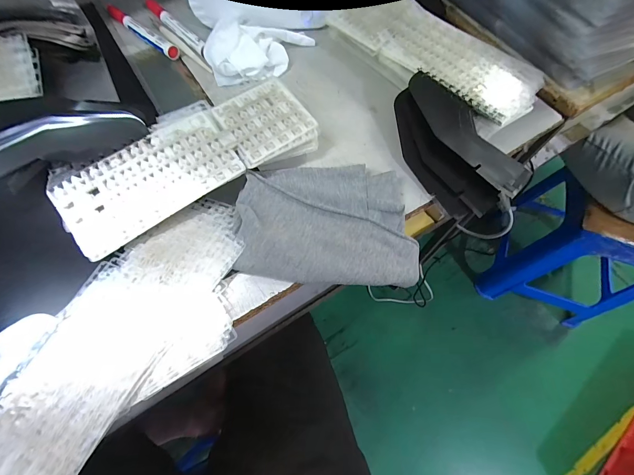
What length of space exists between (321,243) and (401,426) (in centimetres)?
96.9

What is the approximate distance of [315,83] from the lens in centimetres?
38.2

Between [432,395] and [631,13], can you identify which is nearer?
[631,13]

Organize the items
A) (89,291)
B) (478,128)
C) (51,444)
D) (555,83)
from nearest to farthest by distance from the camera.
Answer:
(51,444) → (89,291) → (478,128) → (555,83)

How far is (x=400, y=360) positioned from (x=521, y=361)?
1.445 feet

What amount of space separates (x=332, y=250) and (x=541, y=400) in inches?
46.80

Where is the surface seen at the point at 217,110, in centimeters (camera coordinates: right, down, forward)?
(-10.2, -13.1, 31.4)

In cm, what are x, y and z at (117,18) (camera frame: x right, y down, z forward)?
(-27.7, -30.4, 42.6)

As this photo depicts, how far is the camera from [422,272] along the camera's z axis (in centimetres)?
90.9

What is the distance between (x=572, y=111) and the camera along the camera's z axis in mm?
368

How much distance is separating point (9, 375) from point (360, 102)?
408 mm

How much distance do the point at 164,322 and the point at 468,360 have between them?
1131 millimetres

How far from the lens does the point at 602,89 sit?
381 mm

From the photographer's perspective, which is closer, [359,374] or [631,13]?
[631,13]

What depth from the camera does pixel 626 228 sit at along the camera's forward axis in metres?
0.715

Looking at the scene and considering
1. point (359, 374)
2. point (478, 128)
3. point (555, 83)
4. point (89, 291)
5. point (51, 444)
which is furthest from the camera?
point (359, 374)

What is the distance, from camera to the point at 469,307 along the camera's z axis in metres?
1.135

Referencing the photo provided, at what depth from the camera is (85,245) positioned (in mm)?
270

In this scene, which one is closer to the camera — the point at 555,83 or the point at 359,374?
the point at 555,83

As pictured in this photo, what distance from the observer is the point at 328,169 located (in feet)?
1.032

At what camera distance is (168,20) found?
16.58 inches

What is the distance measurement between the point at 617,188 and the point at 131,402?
0.964m

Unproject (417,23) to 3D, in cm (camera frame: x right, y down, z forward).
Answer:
(11.7, -24.9, 35.2)
